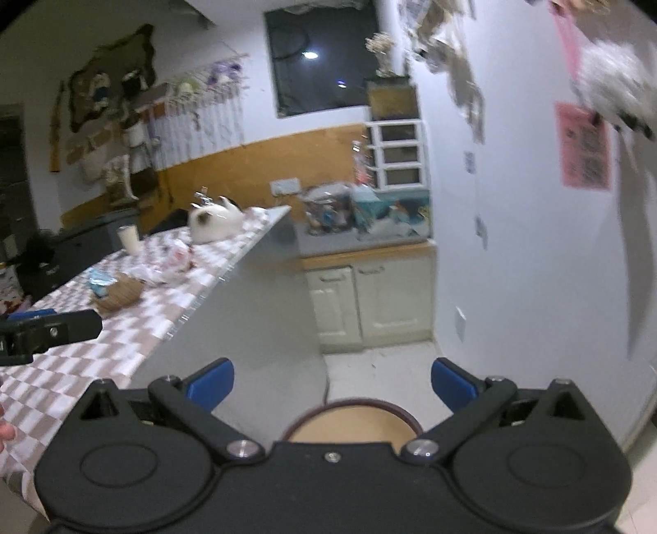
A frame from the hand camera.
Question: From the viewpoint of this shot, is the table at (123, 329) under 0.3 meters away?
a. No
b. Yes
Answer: a

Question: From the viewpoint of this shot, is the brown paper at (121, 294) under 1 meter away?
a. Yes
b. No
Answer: a

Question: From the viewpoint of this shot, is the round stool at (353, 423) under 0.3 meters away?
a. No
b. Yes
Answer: a

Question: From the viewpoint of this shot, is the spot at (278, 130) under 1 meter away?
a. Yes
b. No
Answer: b

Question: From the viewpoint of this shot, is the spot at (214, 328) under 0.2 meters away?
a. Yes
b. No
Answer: b

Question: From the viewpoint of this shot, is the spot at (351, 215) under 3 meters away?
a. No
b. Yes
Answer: b

